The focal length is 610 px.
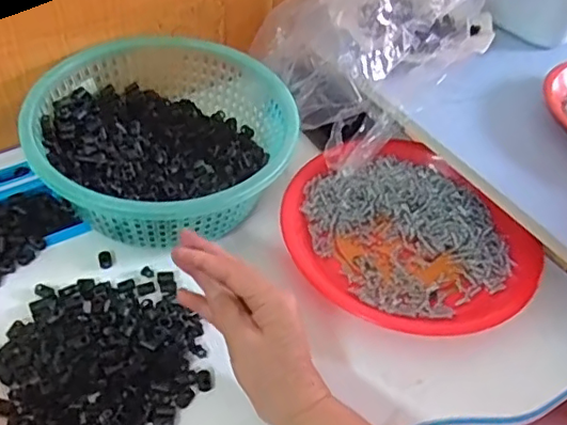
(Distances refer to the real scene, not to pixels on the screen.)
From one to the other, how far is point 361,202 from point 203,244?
0.190m

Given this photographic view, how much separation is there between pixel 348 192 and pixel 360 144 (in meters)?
0.053

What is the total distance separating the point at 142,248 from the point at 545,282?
356 mm

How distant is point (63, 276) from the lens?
0.520 meters

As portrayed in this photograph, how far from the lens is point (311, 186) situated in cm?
59.9

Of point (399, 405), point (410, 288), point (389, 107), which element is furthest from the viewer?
point (389, 107)

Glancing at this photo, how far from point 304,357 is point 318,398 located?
2.8cm

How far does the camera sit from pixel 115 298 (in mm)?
505

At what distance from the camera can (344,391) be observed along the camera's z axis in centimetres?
47.5

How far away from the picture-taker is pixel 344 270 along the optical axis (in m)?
0.547

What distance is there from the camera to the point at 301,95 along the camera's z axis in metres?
0.622

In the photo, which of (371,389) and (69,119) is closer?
(371,389)

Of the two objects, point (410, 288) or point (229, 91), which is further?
point (229, 91)

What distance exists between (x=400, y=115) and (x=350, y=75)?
0.074 meters

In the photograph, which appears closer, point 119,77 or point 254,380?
point 254,380

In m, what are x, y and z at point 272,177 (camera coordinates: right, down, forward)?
(-0.009, -0.030, 0.529)

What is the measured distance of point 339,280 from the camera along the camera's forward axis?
53.8 centimetres

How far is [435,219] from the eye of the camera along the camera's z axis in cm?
57.8

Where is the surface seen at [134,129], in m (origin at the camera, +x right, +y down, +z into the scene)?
(-0.150, -0.083, 0.603)

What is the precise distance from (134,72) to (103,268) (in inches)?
8.93

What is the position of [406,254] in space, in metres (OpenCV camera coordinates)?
(0.112, 0.039, 0.561)

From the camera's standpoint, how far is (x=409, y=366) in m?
0.481

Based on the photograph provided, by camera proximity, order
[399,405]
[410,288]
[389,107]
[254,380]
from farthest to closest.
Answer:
[389,107], [410,288], [399,405], [254,380]
